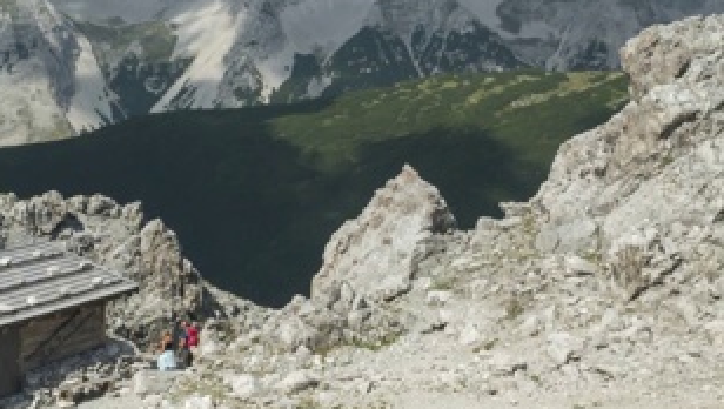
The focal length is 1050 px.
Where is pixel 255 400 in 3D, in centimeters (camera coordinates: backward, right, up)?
(-3721, -380, -693)

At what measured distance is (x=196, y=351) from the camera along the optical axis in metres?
45.5

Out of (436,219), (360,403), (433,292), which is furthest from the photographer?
(436,219)

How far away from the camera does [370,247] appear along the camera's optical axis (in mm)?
58788

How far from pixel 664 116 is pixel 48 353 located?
28096 millimetres

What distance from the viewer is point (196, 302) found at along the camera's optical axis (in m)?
61.6

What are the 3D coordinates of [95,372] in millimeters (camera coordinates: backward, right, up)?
(-41440, -10672, -6746)

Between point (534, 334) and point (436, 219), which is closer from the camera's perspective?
point (534, 334)

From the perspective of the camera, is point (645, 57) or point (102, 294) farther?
point (645, 57)

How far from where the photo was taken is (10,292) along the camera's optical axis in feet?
136

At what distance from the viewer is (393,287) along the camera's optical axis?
4894cm

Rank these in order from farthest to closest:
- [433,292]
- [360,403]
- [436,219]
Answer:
[436,219]
[433,292]
[360,403]

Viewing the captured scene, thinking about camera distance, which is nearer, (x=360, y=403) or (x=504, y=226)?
(x=360, y=403)

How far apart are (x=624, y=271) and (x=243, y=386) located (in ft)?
49.4

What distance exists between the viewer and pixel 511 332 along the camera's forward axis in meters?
40.8

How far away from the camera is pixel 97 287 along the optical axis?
43.0 metres

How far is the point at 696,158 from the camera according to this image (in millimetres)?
45332

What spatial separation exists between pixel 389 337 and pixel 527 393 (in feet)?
30.4

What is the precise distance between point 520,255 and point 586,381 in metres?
12.7

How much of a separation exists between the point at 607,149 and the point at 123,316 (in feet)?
85.3

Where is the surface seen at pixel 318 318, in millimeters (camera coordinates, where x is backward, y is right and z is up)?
(-44115, -1852, -4748)

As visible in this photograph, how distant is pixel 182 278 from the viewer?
62.4 metres

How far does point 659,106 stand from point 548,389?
57.5 feet
